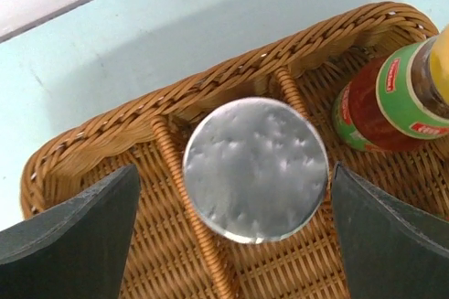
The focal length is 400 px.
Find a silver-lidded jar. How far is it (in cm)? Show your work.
Location: (254, 158)
Edges: (201, 122), (308, 220)
Size in the image = sqrt((308 - 201)^2 + (220 - 122)^2) = 145 px
Physical size: about 5.6 cm
Depth = focal length * physical size / size in the image = 400 * 5.6 / 145 = 15.4 cm
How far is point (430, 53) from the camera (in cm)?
12.5
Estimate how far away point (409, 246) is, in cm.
8.4
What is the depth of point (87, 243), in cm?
9.8
